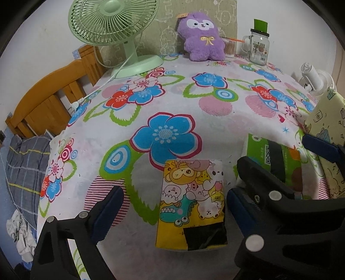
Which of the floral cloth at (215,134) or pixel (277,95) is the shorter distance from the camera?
floral cloth at (215,134)
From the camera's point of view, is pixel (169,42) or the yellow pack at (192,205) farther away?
pixel (169,42)
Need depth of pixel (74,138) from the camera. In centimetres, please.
18.2
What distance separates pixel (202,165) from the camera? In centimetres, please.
10.6
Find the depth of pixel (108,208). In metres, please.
0.081
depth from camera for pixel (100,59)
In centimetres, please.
37.3
